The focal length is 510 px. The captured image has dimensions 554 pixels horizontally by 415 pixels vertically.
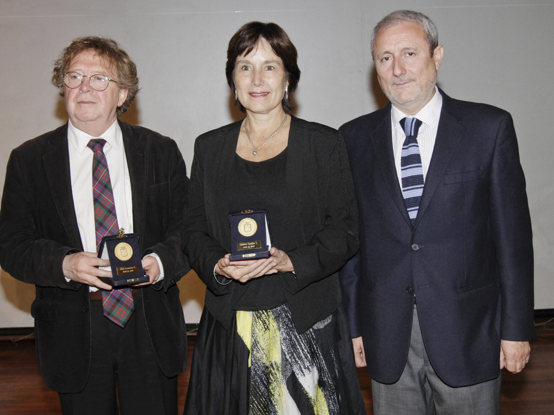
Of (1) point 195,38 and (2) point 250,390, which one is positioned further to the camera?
(1) point 195,38

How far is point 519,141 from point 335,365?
365cm

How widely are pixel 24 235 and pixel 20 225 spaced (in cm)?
5

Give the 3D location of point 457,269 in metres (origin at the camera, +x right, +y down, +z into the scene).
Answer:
(0.67, 0.23, 1.90)

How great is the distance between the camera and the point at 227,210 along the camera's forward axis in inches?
77.7

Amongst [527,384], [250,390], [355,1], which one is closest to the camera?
[250,390]

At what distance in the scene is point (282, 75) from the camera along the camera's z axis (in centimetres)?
202

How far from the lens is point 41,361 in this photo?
200cm

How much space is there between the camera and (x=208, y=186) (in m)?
2.03

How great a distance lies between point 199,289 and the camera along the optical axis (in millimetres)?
4825

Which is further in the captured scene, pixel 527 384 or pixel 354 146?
pixel 527 384

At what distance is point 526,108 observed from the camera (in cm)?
478

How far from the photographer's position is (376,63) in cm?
208

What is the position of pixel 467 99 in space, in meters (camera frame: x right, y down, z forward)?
(1.78, -1.01, 4.77)

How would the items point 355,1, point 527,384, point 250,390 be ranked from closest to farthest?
point 250,390 → point 527,384 → point 355,1

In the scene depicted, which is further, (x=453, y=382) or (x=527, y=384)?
(x=527, y=384)

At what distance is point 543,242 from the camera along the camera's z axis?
194 inches

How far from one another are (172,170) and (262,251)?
27.5 inches

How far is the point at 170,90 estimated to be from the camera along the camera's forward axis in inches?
184

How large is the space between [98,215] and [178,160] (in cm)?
47

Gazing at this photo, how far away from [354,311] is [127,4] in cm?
374

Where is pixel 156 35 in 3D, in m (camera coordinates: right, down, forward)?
(-1.09, -1.56, 4.60)

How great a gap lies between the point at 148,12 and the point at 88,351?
354cm
